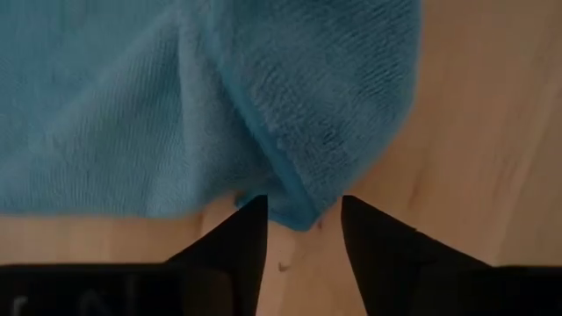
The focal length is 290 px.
the depth at the point at (82,162) in cm?
Answer:
13 centimetres
depth from camera for the point at (449,86)
Use cm.
Answer:
12 centimetres
camera to the point at (43,23) distance pls
Use cm.
Answer:
13 centimetres
